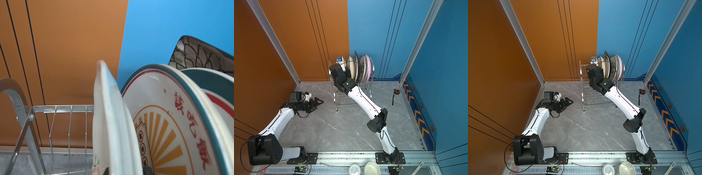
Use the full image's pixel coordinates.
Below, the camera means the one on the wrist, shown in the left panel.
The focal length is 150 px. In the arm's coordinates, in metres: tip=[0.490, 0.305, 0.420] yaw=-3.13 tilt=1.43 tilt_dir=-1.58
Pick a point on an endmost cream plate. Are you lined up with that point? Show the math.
Endmost cream plate: pixel (116, 122)
Where the gripper would land, going straight down: (126, 173)
Offset right in the picture ~ -0.011 m
Offset up in the picture ~ 0.013 m
Picture right, in the arm's axes = (cos(yaw), sin(yaw)) = (cos(-3.13), sin(-3.13)) = (-1.000, -0.012)
Picture up, in the arm's axes = (-sin(yaw), cos(yaw)) = (0.012, -1.000)
Move = offset right * picture right + offset up * picture up = -0.011 * (-1.000, -0.012) + 0.013 * (0.012, -1.000) = (0.011, -0.013) m
New position = tip + move = (0.490, 0.305) + (0.011, -0.013) = (0.501, 0.292) m
Distance to move = sqrt(0.011**2 + (-0.013)**2) = 0.017 m
Lined up (within 0.02 m)? 0.017 < 0.02, so yes
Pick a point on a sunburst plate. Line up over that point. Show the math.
Sunburst plate: pixel (167, 145)
Where the gripper would land, going straight down: (126, 173)
Offset right in the picture ~ 0.033 m
Offset up in the picture ~ 0.024 m
Picture right, in the arm's axes = (cos(yaw), sin(yaw)) = (cos(-3.13), sin(-3.13)) = (-1.000, -0.012)
Picture up, in the arm's axes = (-sin(yaw), cos(yaw)) = (0.012, -1.000)
Move = offset right * picture right + offset up * picture up = 0.033 * (-1.000, -0.012) + 0.024 * (0.012, -1.000) = (-0.033, -0.024) m
New position = tip + move = (0.490, 0.305) + (-0.033, -0.024) = (0.457, 0.281) m
Distance to move = sqrt((-0.033)**2 + (-0.024)**2) = 0.041 m
Lined up before moving (within 0.02 m)? 0.041 >= 0.02, so no
